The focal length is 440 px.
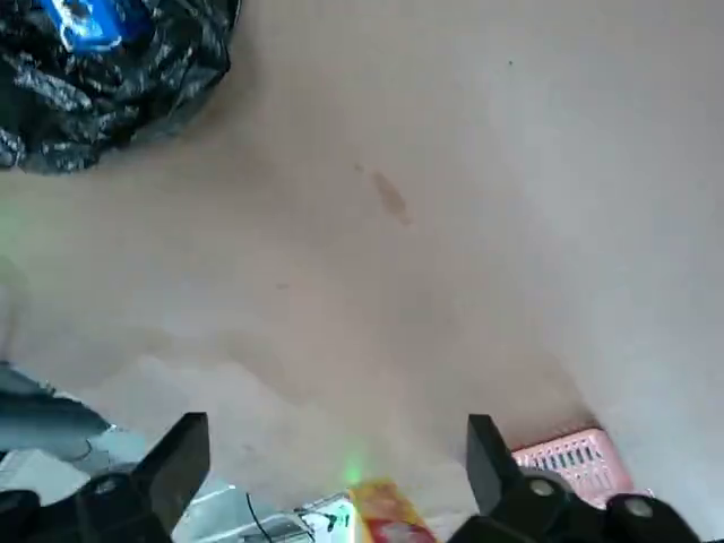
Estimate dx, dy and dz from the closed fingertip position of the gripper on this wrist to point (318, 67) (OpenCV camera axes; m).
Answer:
(-0.038, -0.265, 0.289)

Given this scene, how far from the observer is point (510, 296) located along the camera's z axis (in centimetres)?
64.1

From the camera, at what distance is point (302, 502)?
1065mm

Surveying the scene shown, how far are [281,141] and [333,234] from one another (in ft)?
0.447

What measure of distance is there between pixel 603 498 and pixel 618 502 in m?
0.828

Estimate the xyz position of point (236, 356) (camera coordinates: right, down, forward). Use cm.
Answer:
(-21.1, 13.1, 72.7)

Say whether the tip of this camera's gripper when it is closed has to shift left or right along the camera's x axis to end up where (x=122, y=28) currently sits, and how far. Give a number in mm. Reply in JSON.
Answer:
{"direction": "left", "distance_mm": 200}

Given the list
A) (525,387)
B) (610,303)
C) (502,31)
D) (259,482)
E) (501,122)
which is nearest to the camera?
(502,31)

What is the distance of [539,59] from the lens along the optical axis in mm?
437

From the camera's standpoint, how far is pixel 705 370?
74.4 cm

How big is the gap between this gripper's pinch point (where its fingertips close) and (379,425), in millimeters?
739

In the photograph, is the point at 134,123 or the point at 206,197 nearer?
the point at 134,123

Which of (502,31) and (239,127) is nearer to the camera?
(502,31)

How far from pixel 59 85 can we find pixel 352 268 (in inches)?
15.06

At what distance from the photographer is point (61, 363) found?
0.746m

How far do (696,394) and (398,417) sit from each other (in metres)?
0.539

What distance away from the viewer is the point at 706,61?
0.437m

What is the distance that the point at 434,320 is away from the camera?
0.672 metres

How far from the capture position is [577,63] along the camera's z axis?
17.31 inches

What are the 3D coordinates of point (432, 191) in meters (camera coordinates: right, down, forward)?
(0.083, -0.105, 0.534)

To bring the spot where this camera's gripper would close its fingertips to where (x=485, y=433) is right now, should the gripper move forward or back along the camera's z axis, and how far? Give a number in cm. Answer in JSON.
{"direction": "back", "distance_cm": 3.4}

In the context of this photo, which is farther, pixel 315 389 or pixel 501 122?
pixel 315 389

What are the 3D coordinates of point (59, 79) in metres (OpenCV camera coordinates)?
(-0.305, -0.198, 0.436)

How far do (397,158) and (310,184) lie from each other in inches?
4.28

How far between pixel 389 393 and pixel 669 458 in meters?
0.645

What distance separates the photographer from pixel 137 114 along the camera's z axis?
44.6 cm

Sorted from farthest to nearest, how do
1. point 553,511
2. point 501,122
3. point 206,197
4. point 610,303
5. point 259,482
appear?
point 259,482, point 610,303, point 206,197, point 501,122, point 553,511
